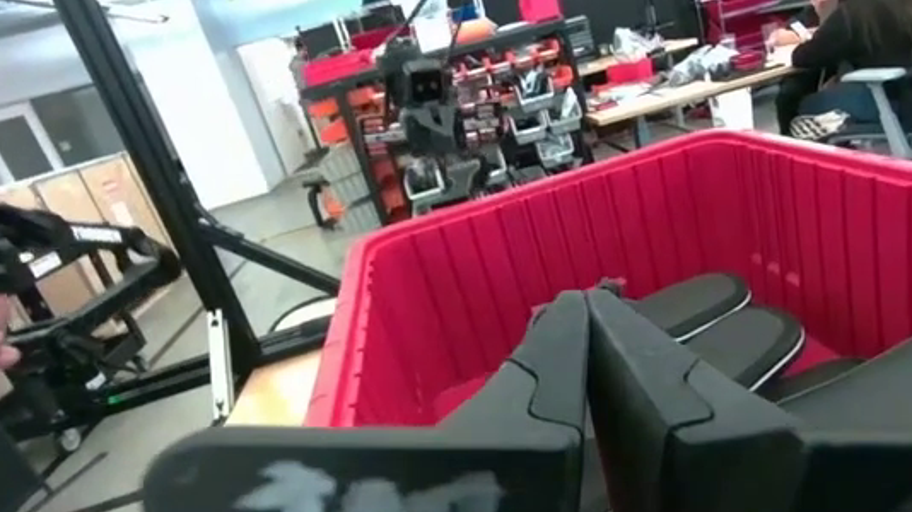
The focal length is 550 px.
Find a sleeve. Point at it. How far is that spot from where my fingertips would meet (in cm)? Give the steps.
Where the fingertips would meet: pixel (580, 311), depth ≈ 10.9 cm
Sleeve: pixel (820, 53), depth ≈ 242.8 cm
Ahead = object depth - fingertip depth = 242.8 - 10.9 = 231.9 cm
Right of the fingertips ≈ 129.2 cm
Down from the fingertips ≈ -74.3 cm
Total distance = sqrt(ahead^2 + right^2 + down^2) = sqrt(231.9^2 + 129.2^2 + (-74.3)^2) = 275.7 cm
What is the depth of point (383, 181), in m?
2.84
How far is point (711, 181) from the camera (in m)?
0.63
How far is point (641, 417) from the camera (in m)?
0.07
